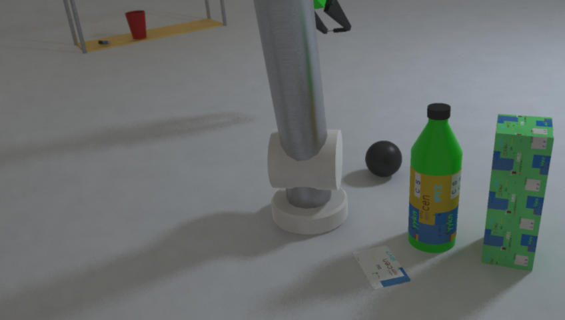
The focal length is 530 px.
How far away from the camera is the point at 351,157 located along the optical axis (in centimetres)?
106.4

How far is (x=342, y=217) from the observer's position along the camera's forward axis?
2.774 feet

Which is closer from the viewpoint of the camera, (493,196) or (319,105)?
(493,196)

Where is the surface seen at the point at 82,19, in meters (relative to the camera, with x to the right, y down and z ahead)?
(-0.993, -0.698, 2.646)

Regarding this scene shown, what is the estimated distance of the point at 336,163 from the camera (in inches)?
31.47

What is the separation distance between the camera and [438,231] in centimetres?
75.2

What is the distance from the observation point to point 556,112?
3.879ft

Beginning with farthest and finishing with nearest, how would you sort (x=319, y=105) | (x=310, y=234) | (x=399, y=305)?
(x=310, y=234) > (x=319, y=105) > (x=399, y=305)

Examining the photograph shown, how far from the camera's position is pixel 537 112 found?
1.190m

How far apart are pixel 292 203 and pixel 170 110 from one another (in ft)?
2.140

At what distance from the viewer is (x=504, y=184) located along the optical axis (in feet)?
2.223

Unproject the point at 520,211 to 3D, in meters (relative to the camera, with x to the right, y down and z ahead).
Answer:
(0.307, 0.067, 0.686)

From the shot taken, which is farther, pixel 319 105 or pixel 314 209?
pixel 314 209

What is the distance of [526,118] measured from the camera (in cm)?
68.6

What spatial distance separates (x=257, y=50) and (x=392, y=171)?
3.385ft

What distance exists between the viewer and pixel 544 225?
80.8 centimetres

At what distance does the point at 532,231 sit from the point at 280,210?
1.182 feet

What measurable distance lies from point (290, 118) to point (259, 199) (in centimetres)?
24.8

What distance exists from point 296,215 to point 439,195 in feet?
0.717

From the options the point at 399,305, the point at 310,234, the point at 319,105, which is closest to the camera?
the point at 399,305

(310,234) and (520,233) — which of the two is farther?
(310,234)

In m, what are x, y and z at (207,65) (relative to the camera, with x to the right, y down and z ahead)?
(-0.246, -0.311, 1.741)

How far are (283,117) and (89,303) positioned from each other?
0.369 metres
